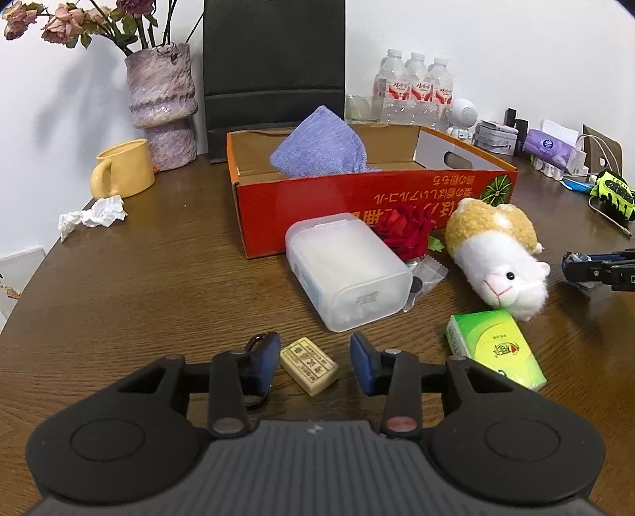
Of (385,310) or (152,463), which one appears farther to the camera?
(385,310)

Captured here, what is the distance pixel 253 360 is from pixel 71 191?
75.6 cm

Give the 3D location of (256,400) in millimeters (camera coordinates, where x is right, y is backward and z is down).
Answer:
(-33, -153, 75)

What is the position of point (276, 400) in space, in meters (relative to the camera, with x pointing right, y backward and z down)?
(-0.022, -0.155, 0.076)

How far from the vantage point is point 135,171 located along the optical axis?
388mm

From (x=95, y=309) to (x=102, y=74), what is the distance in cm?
56.3

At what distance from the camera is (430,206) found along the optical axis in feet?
0.916

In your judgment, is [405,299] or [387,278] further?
[405,299]

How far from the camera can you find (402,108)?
58.1 cm

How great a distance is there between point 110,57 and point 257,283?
62.1 centimetres

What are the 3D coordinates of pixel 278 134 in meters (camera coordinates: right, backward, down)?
(-0.055, -0.410, -0.197)

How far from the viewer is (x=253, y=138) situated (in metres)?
0.400

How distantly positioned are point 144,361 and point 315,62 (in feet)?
1.683

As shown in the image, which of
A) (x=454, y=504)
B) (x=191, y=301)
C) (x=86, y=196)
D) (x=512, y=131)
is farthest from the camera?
(x=512, y=131)

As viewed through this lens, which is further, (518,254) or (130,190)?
(130,190)

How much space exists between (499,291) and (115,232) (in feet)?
1.331

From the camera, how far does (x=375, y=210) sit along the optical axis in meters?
0.263

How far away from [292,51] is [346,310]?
47.0cm

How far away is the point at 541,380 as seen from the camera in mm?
131

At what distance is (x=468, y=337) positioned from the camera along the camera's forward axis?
0.529 ft

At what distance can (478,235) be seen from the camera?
0.208 m

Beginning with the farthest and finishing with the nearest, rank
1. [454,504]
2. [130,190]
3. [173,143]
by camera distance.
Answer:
[173,143] → [130,190] → [454,504]

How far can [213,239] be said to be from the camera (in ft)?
0.951
